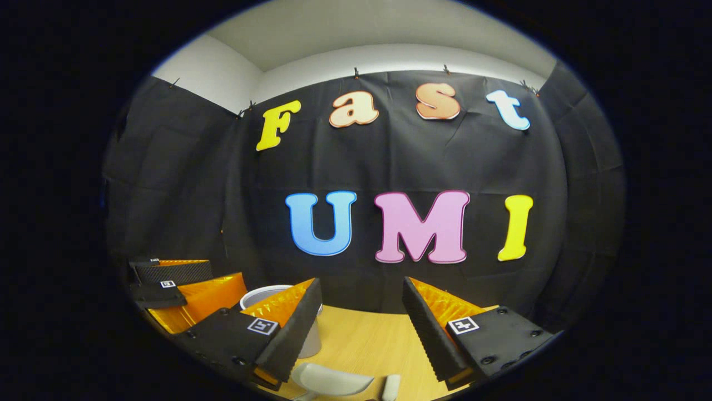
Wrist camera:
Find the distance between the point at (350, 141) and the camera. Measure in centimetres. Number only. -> 52.9
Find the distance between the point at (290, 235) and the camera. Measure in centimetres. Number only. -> 60.0
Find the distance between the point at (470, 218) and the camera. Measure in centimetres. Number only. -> 42.3
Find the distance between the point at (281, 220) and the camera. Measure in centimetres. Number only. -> 61.1
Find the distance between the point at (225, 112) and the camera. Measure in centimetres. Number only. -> 75.3
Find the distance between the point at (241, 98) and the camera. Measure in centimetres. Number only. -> 74.1
